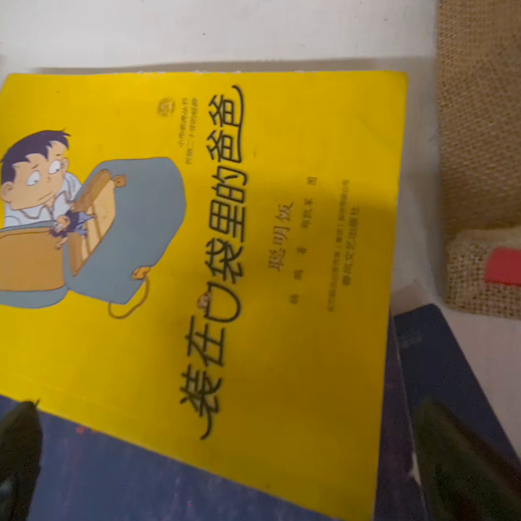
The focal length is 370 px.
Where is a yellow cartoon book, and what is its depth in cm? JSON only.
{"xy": [197, 243], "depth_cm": 15.1}
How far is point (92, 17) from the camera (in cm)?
24.9
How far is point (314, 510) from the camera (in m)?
0.112
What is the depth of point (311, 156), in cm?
14.9
